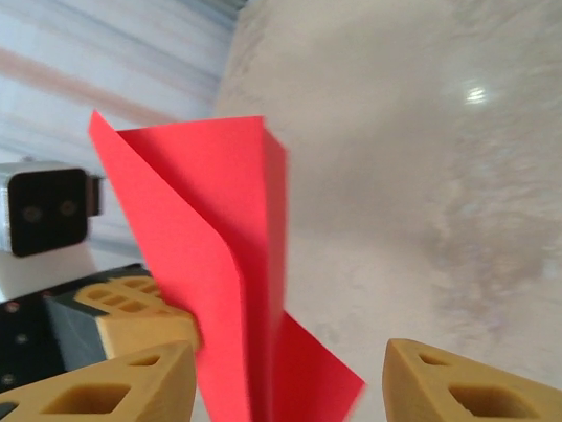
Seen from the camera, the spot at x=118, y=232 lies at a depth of 68.1 cm.
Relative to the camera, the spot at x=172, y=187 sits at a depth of 16.9 cm.
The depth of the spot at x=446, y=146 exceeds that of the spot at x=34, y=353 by 11.6 cm.
